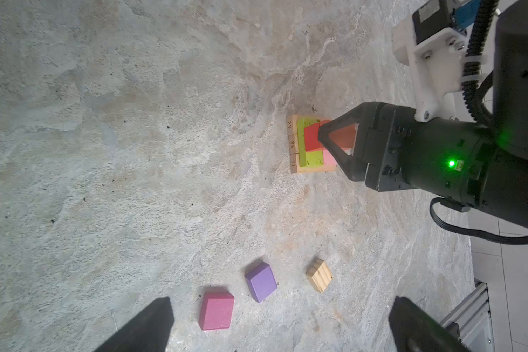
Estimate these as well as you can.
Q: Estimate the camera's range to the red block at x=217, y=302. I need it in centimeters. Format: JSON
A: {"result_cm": 24.7}
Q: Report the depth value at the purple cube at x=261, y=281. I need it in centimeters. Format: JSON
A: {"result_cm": 27.8}
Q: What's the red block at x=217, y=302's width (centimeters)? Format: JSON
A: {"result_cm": 3.2}
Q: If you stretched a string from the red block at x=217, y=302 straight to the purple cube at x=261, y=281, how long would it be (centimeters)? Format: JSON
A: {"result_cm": 5.4}
